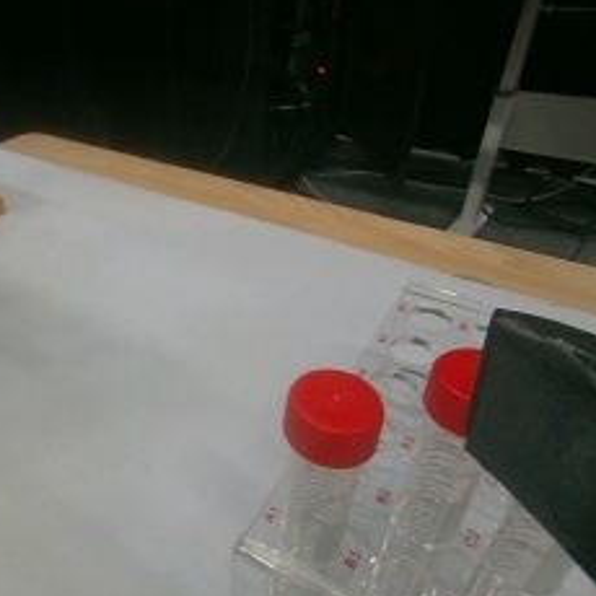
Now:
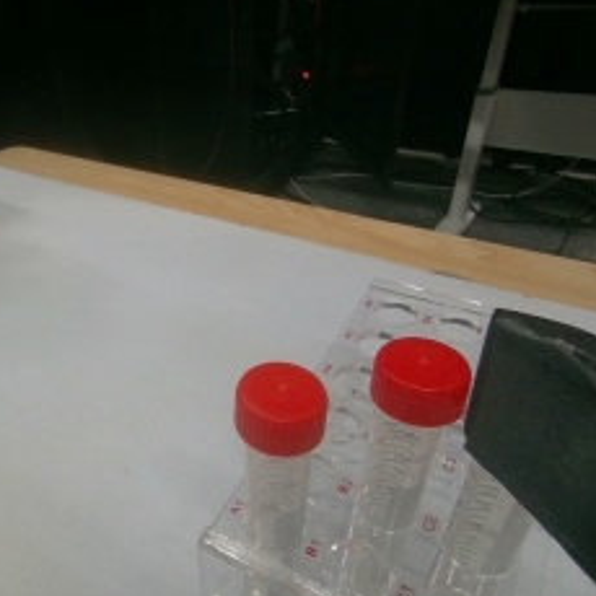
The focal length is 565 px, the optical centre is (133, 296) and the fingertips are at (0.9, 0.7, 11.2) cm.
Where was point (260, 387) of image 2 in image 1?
[313, 395]
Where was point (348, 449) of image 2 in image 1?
[383, 458]
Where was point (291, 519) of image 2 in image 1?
[333, 530]
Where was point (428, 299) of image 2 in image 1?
[461, 304]
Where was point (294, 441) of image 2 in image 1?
[348, 453]
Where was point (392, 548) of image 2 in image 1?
[432, 562]
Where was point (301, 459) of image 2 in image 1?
[351, 471]
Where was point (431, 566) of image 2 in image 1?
[471, 582]
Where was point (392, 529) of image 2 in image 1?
[432, 544]
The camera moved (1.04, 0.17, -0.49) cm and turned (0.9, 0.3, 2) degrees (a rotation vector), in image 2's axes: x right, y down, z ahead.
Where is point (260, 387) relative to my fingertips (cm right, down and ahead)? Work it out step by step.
In image 1: (313, 395)
Lens distortion: small
With the camera's turn undone = (313, 395) rotated by (-0.9, -0.3, -2) degrees = (314, 398)
Parallax in x = 314 − 260 = 54 px
Pixels from centre = 314 − 133 = 181 px
Depth = (focal length × move right − pixels from centre × move ahead) ÷ parallax = (565 × 1.04 − 181 × (-0.49)) ÷ 54 = (587.6 − (-88.69)) ÷ 54 = 676.29 ÷ 54 = 12.5 cm
Right of the camera = (x − centre x) × depth ÷ focal length = (260 − 133) × 12.5 ÷ 565 = 2.8 cm
Down from the camera = (y − centre y) × depth ÷ focal length = (387 − 296) × 12.5 ÷ 565 = 2.0 cm
Offset = (right, down, depth) − fingertips = (2.8, 2.0, 12.5) − (0.9, 0.7, 11.2) = (1.9, 1.3, 1.3) cm
Between the fingers? maybe
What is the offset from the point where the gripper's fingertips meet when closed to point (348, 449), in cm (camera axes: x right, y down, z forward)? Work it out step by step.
In image 1: (383, 458)
Lens distortion: small
With the camera's turn undone = (383, 458) rotated by (-0.9, -0.3, -2) degrees = (386, 458)
Parallax in x = 386 − 348 = 38 px
Pixels from centre = 386 − 133 = 253 px
Depth = (focal length × move right − pixels from centre × move ahead) ÷ parallax = (565 × 1.04 − 253 × (-0.49)) ÷ 38 = (587.6 − (-123.97)) ÷ 38 = 711.57 ÷ 38 = 18.7 cm
Right of the camera = (x − centre x) × depth ÷ focal length = (348 − 133) × 18.7 ÷ 565 = 7.1 cm
Down from the camera = (y − centre y) × depth ÷ focal length = (449 − 296) × 18.7 ÷ 565 = 5.1 cm
Offset = (right, down, depth) − fingertips = (7.1, 5.1, 18.7) − (0.9, 0.7, 11.2) = (6.2, 4.4, 7.5) cm
Between the fingers? no
